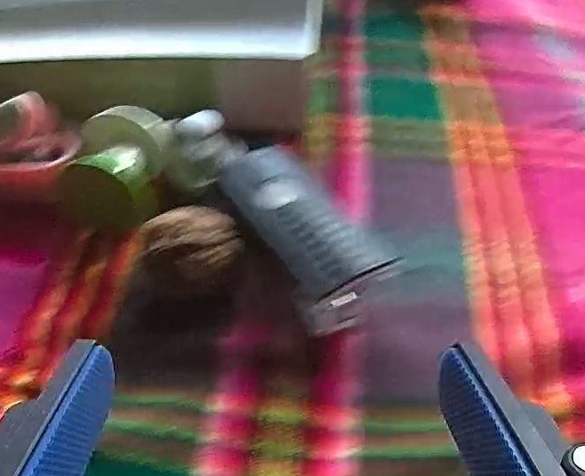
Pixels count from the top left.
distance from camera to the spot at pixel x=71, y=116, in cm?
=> Around 22.0 cm.
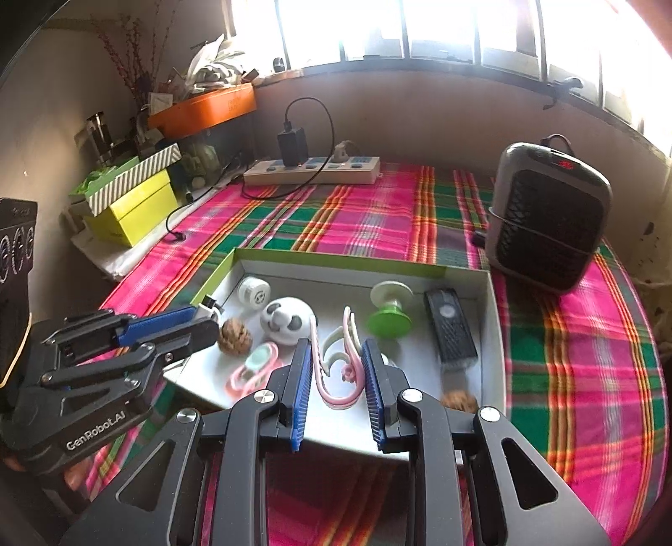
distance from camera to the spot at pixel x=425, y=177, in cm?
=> Around 40.1 cm.
